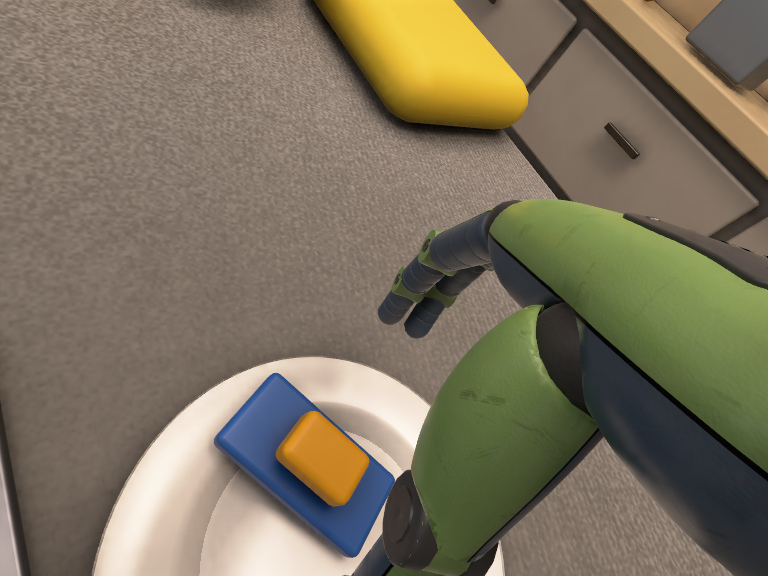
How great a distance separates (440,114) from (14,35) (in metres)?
0.412

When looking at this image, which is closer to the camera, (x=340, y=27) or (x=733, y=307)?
(x=733, y=307)

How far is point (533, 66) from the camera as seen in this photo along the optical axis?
127.9cm

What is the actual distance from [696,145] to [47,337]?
1266 millimetres

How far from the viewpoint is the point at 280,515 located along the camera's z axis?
233 mm

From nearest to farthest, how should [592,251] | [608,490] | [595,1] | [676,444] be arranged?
[676,444] < [592,251] < [608,490] < [595,1]

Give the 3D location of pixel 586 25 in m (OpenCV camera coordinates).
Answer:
(0.560, -0.725, 1.175)

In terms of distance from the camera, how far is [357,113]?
50.8cm

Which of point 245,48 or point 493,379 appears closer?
point 493,379

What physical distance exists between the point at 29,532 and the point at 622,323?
0.825 ft

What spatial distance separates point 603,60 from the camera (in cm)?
113.2

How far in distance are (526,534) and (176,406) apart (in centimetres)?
25.1

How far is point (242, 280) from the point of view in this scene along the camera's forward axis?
309 mm

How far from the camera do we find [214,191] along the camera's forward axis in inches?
13.48

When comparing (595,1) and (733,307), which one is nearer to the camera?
(733,307)

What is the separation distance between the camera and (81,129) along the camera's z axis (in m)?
0.317

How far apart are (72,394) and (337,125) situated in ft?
1.191

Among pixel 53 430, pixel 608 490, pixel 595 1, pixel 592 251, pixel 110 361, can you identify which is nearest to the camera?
pixel 592 251

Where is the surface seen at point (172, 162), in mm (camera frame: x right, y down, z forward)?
(-169, -100, 339)

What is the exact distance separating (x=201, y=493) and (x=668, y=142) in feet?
4.090

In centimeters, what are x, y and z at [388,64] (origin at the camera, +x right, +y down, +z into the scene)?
(0.5, -26.1, 49.7)

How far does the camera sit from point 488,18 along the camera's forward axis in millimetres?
1364

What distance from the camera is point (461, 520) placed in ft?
0.287
